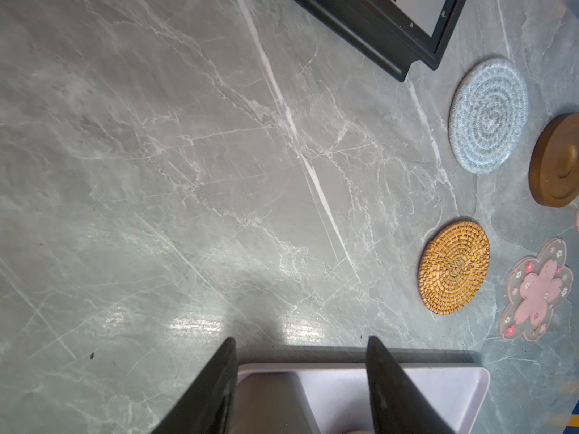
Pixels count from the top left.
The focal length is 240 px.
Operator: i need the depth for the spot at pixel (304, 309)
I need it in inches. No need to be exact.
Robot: 9 in
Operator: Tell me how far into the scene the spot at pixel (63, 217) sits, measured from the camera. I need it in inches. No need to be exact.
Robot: 7 in
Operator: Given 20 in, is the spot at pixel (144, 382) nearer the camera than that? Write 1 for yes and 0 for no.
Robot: 1
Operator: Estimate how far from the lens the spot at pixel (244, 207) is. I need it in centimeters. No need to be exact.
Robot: 20 cm
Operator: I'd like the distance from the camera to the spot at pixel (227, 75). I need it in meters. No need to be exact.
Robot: 0.17 m
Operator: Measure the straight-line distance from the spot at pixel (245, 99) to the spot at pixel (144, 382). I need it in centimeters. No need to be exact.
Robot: 23 cm
